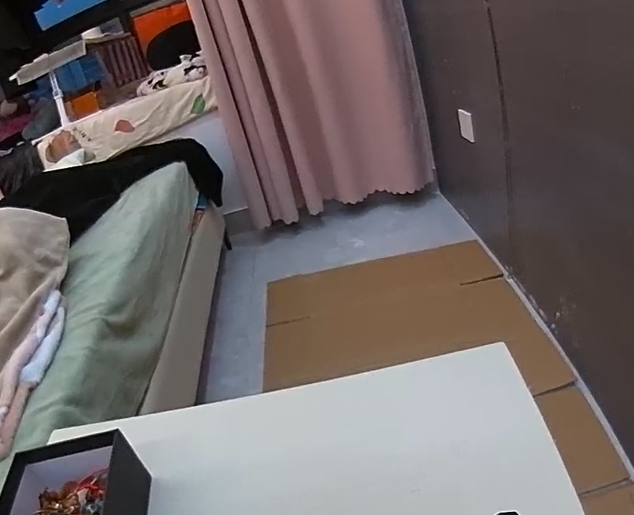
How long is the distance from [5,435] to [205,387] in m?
0.720

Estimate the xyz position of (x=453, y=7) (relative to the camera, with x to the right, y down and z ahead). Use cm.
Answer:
(36.6, -69.8, 113.3)

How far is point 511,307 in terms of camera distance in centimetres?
113.6

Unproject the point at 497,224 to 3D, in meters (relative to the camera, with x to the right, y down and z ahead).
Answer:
(0.502, -0.111, 1.275)

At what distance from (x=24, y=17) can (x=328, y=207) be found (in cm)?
184.3

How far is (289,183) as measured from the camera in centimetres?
170.6

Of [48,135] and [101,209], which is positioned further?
[48,135]

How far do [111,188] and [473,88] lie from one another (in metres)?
0.986

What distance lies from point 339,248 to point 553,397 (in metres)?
0.911

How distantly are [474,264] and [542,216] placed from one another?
39.3cm

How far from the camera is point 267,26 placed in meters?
1.466

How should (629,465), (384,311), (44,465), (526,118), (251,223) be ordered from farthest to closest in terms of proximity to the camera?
(251,223) → (384,311) → (526,118) → (629,465) → (44,465)

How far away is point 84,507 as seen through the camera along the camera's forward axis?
0.288m

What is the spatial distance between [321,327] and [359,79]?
89.0 centimetres

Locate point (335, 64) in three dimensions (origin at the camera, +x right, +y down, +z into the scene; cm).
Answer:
(7.1, -67.7, 156.3)

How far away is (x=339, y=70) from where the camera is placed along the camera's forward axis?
62.04 inches

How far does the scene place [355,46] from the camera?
151.8 centimetres

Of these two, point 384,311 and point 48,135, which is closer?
point 384,311

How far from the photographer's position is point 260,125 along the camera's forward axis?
158.6 centimetres

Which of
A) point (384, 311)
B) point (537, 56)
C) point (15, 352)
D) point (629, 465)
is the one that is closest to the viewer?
point (15, 352)

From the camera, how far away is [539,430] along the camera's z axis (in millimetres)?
291

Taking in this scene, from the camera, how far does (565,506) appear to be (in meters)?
0.234

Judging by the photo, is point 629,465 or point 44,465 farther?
point 629,465
